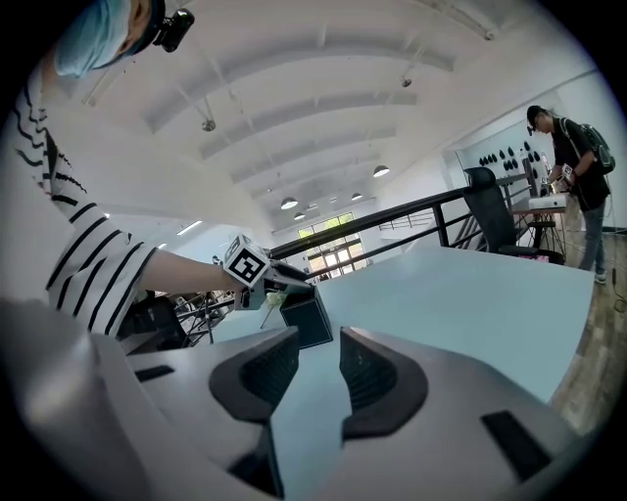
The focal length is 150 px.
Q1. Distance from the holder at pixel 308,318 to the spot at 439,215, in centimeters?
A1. I get 118.3 centimeters.

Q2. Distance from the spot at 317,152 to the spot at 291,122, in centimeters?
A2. I get 160.0 centimeters.

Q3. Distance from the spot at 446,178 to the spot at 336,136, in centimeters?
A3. I get 356.7 centimeters.

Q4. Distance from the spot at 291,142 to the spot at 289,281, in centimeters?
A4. I get 468.1 centimeters.

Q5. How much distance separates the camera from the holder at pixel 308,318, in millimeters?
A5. Estimated at 319 millimeters.

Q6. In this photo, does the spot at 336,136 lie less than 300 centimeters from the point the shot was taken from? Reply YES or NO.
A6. NO

